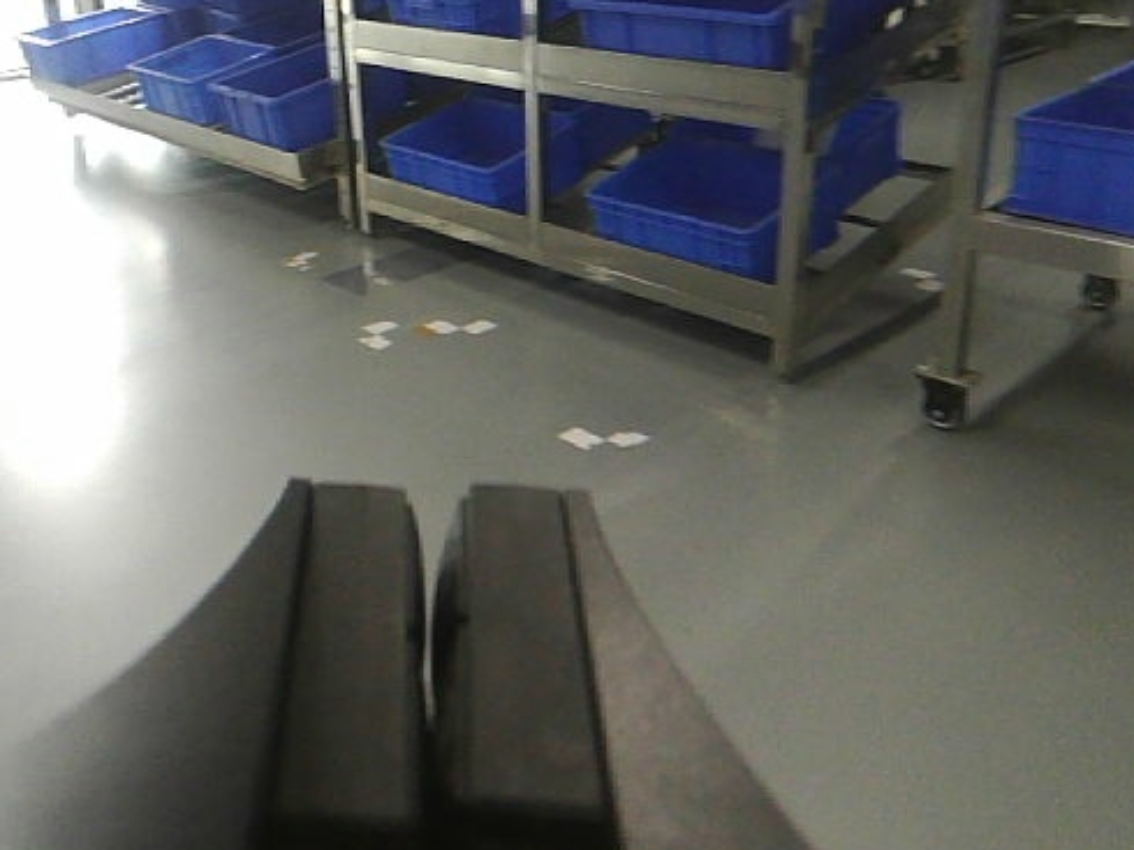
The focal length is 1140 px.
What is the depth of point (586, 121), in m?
2.522
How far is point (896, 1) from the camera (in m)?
2.114
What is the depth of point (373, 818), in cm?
7.2
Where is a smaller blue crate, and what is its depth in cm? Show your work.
Pixel: (177, 79)
Edges: (146, 106), (272, 53)
Size in pixels = √((272 − 146)² + (106 − 53)²) = 137 px
True size ≈ 38.5 cm
Depth = focal length × true size ÷ size in pixels = 1140 × 38.5 ÷ 137 = 320.4 cm
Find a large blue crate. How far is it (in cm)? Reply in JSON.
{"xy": [1091, 144], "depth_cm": 173.6}
